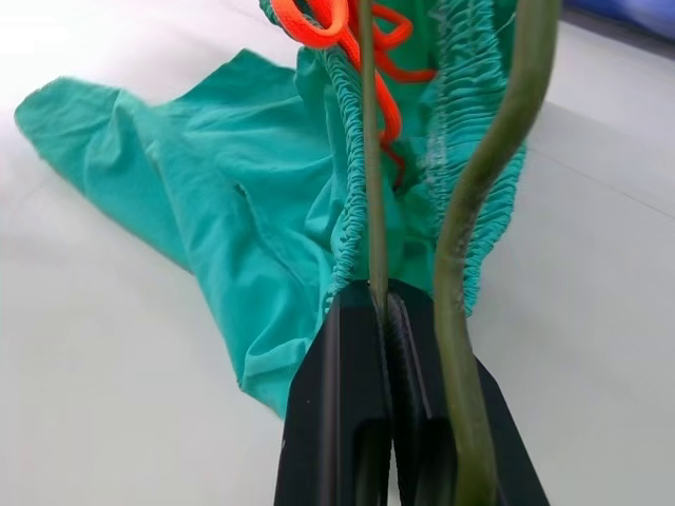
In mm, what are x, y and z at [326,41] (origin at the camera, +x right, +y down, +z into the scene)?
(-1, -57, 111)

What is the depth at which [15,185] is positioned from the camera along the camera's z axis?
26.9 centimetres

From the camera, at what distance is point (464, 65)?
4.91 inches

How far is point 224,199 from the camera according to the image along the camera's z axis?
0.221 metres

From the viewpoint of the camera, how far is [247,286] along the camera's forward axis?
18.1 centimetres

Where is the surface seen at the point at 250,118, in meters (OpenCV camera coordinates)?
(-0.052, -0.086, 0.265)

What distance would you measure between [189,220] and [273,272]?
0.062 meters

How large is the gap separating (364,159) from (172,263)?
16.3cm

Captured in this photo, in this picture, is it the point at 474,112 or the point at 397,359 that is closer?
the point at 397,359

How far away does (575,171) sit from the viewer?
0.274m

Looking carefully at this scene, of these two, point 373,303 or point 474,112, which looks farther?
point 474,112

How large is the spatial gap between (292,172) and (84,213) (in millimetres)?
136

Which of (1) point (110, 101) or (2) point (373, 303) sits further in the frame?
(1) point (110, 101)

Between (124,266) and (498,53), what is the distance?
0.672ft

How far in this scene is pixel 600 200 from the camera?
25.7 cm

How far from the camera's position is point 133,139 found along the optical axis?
0.236 meters

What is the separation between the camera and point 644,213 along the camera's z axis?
25.1cm

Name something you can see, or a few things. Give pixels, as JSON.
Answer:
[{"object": "wire hanger", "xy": [368, 159]}]
